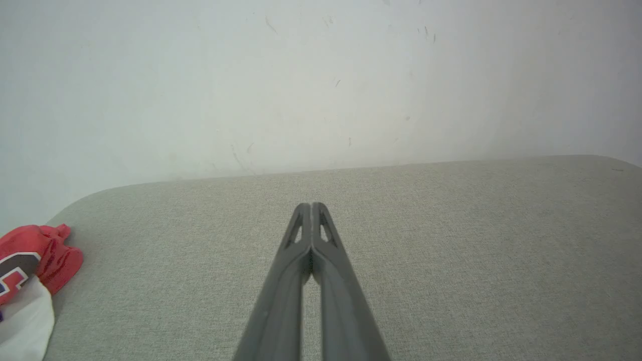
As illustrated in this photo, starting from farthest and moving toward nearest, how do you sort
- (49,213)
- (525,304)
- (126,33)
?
(49,213)
(126,33)
(525,304)

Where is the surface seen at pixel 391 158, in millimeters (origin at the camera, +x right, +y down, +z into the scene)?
(173, -42, 592)

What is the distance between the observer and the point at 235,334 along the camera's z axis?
0.663 ft

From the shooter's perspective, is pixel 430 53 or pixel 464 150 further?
pixel 464 150

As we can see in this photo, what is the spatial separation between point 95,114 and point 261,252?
51.0 cm

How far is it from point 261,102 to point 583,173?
0.60m

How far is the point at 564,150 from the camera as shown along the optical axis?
601 mm

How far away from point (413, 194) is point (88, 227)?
46.9cm

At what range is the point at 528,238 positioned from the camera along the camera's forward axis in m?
0.27

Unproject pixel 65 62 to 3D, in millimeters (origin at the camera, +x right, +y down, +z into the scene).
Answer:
(-476, -215, 439)

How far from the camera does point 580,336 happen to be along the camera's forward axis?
0.608 ft

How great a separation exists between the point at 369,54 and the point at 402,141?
0.21 metres

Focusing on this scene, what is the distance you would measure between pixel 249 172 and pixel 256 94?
7.51 inches

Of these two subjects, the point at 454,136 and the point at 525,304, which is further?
the point at 454,136

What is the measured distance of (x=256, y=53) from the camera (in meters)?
0.45

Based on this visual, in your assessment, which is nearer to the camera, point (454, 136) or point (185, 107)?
point (185, 107)

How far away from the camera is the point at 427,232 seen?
284 millimetres

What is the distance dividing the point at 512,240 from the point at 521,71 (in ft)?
1.35

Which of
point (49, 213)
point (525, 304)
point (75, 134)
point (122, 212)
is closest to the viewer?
point (525, 304)

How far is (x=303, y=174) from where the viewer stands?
0.43 m

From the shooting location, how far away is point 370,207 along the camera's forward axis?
330 millimetres

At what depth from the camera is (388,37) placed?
17.50 inches

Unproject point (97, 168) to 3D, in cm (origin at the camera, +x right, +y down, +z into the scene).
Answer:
(-52.7, -1.9, 57.4)
